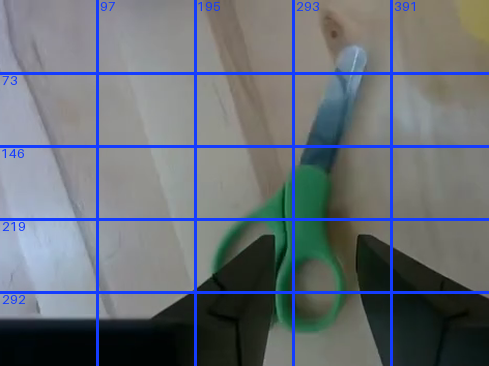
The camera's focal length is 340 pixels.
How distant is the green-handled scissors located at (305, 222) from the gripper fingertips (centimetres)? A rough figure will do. 2 cm
